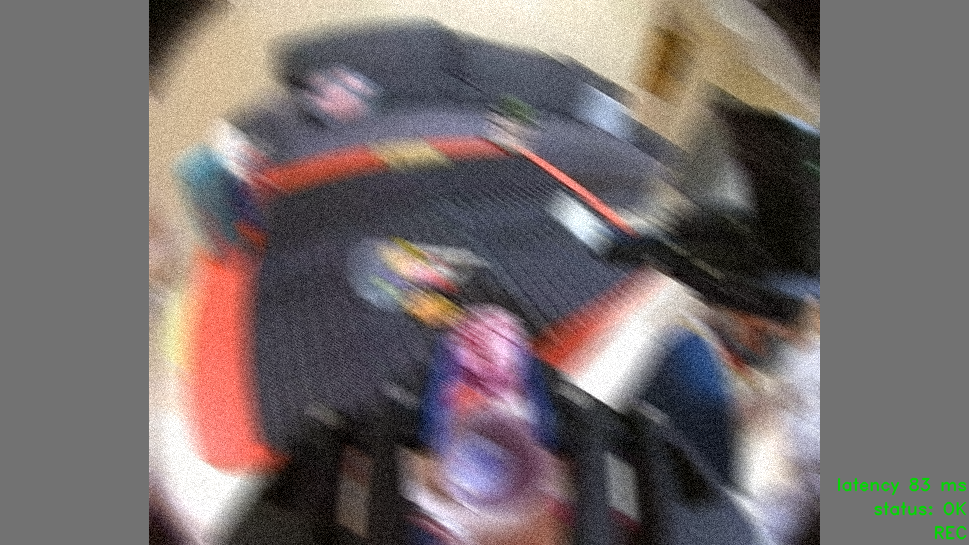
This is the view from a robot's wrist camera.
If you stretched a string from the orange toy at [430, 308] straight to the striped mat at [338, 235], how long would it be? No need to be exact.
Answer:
Taking depth into account, the orange toy at [430, 308] and the striped mat at [338, 235] are 16 centimeters apart.
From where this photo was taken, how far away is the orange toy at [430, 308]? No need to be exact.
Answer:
The depth of the orange toy at [430, 308] is 24 centimeters.
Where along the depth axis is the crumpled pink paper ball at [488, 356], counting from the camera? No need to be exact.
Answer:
From the viewpoint of this photo, the crumpled pink paper ball at [488, 356] is 10 centimeters away.
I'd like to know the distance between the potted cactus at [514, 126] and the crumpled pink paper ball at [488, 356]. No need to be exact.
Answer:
The actual distance between the potted cactus at [514, 126] and the crumpled pink paper ball at [488, 356] is close to 59 centimeters.
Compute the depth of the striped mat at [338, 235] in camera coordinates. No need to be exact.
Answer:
In this image, the depth of the striped mat at [338, 235] is roughly 28 centimeters.
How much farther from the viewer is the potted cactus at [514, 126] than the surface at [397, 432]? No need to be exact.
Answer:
Relative to the surface at [397, 432], the potted cactus at [514, 126] is further back by 46 centimeters.
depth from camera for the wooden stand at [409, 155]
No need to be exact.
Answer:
Along the camera's viewing axis, the wooden stand at [409, 155] is 44 centimeters out.
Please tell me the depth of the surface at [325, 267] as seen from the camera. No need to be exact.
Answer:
Relative to the camera, the surface at [325, 267] sits at a depth of 25 centimeters.
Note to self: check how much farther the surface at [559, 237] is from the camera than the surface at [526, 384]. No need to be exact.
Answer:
The camera's distance to the surface at [559, 237] is greater than its distance to the surface at [526, 384] by 27 centimeters.
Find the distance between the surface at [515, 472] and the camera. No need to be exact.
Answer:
The distance from the camera to the surface at [515, 472] comes out to 49 centimeters.
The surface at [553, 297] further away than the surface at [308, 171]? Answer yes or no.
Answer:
No
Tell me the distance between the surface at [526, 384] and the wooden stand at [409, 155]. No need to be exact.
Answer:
Between the surface at [526, 384] and the wooden stand at [409, 155], the distance is 48 centimeters.
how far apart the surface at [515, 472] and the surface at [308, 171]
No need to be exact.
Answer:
The actual distance between the surface at [515, 472] and the surface at [308, 171] is close to 80 centimeters.
